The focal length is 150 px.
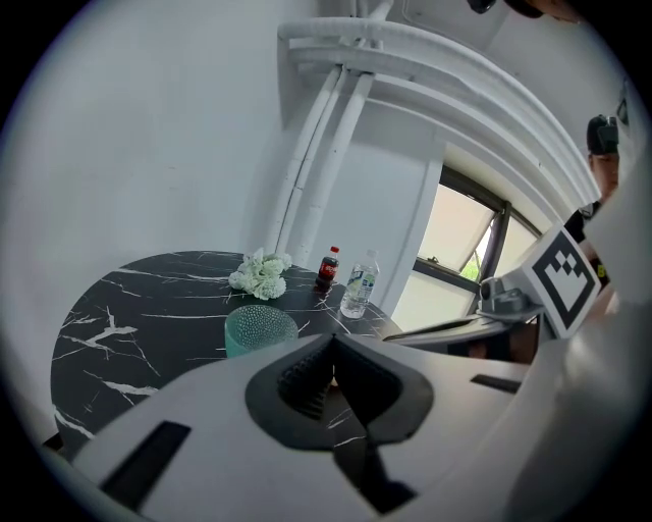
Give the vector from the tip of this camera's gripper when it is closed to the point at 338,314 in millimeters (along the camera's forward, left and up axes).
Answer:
(308, -23, -101)

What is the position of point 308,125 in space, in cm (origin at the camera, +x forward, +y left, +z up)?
(67.0, 10.5, 72.4)

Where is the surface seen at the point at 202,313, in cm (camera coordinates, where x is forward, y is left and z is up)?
(23.6, 23.8, -10.2)

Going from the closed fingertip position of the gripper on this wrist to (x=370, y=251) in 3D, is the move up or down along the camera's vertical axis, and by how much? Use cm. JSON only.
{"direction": "up", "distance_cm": 7.7}

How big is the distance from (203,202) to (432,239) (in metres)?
1.748

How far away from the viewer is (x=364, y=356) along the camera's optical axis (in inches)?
2.87

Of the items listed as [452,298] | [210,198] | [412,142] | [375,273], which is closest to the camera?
[375,273]

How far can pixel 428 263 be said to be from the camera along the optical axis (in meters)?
1.176

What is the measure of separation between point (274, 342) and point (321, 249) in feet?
2.606

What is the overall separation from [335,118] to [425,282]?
1368 millimetres

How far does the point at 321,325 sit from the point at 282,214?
2.045ft

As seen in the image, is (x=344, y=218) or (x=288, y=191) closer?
(x=288, y=191)

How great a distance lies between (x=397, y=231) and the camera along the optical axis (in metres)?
0.891

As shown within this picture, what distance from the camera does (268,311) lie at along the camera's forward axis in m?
0.180

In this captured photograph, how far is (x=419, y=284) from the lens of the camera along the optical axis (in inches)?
47.12

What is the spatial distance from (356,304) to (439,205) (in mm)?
1390

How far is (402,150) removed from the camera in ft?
2.639

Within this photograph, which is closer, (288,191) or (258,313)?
(258,313)

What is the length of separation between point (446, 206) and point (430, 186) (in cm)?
59.9

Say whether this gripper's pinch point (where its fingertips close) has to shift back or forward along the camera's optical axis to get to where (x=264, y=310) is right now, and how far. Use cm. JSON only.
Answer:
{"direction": "forward", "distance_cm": 6.8}

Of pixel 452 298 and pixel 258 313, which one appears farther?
pixel 452 298

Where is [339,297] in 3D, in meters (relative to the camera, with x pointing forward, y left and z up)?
(0.536, -0.043, -0.133)

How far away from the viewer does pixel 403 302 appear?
122.9 centimetres

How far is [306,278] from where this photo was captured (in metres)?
0.606

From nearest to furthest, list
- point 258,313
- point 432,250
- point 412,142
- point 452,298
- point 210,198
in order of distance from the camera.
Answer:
point 258,313, point 210,198, point 412,142, point 452,298, point 432,250

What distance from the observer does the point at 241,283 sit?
1.122ft

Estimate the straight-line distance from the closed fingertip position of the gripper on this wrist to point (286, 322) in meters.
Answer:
0.093
